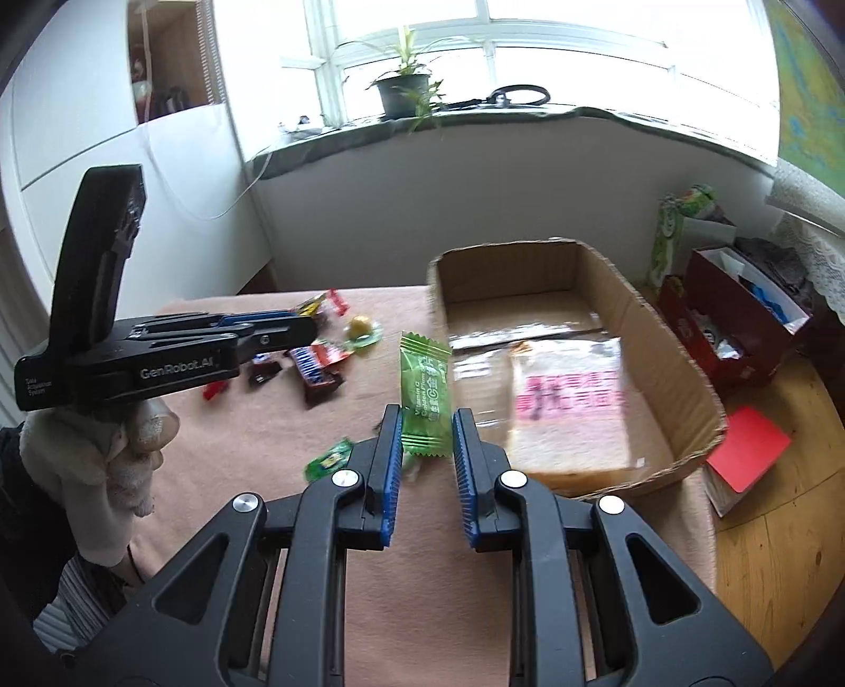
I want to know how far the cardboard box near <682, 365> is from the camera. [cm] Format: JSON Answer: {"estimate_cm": 17.7}
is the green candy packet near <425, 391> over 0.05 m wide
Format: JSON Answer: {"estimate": false}
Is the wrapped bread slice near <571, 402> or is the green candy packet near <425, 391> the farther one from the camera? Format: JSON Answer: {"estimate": "wrapped bread slice"}
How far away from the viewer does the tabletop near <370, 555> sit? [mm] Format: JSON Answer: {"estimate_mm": 169}
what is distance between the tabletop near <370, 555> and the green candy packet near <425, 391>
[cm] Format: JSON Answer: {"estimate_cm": 13.0}
